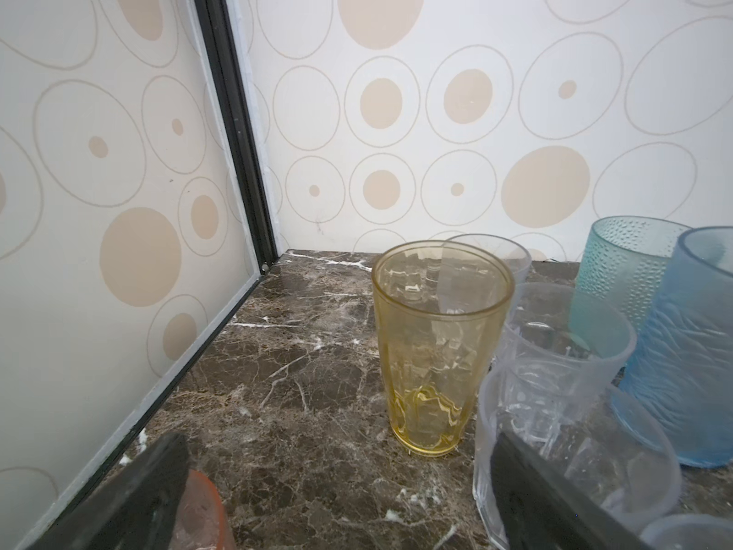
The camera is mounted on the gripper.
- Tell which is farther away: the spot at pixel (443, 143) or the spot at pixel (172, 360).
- the spot at pixel (443, 143)
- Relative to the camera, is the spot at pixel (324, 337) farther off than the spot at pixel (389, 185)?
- no
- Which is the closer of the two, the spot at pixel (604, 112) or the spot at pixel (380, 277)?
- the spot at pixel (380, 277)
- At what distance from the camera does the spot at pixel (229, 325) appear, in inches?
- 14.9 inches
